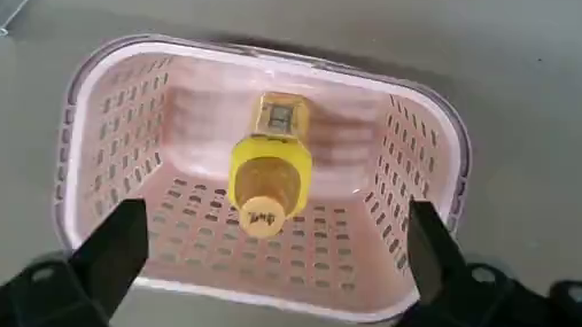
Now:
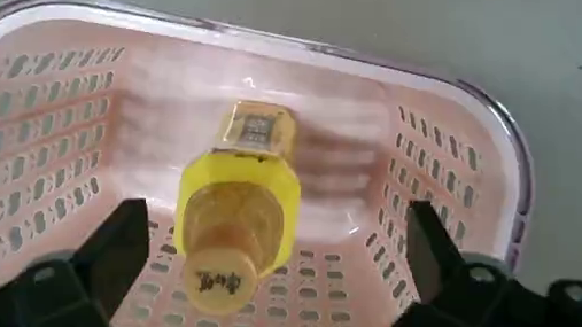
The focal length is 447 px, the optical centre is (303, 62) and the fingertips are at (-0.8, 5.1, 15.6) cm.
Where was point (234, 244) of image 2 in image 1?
[270, 196]
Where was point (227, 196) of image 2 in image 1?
[264, 166]
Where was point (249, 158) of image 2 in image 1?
[277, 141]
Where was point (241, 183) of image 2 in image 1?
[272, 157]
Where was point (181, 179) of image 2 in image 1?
[231, 154]
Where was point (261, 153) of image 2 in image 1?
[284, 136]
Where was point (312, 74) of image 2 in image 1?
[319, 79]
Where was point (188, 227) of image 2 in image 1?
[238, 185]
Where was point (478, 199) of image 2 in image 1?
[436, 166]
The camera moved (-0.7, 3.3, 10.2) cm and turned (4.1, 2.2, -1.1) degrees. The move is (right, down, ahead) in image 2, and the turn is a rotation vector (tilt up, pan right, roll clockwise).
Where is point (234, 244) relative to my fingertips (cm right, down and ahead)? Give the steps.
Same point in image 1: (270, 196)
Lens distortion: small, but the parallax is too slight for a reliable depth
Estimated depth: about 17.4 cm
Right of the camera = (x - centre x) * depth / focal length = (234 - 303) * 17.4 / 447 = -2.7 cm
Down from the camera = (y - centre y) * depth / focal length = (244 - 62) * 17.4 / 447 = 7.1 cm
From the fingertips = (right, down, depth) - fingertips = (-2.7, 7.1, 17.4) - (-0.8, 5.1, 15.6) = (-1.9, 2.0, 1.8) cm
Between the fingers? no
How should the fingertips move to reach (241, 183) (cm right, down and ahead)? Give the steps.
Same point in image 1: (272, 157)
Lens distortion: small, but the parallax is too slight for a reliable depth
Estimated depth: about 20.7 cm
Right of the camera = (x - centre x) * depth / focal length = (241 - 303) * 20.7 / 447 = -2.9 cm
Down from the camera = (y - centre y) * depth / focal length = (183 - 62) * 20.7 / 447 = 5.6 cm
From the fingertips = (right, down, depth) - fingertips = (-2.9, 5.6, 20.7) - (-0.8, 5.1, 15.6) = (-2.1, 0.5, 5.1) cm
Between the fingers? no
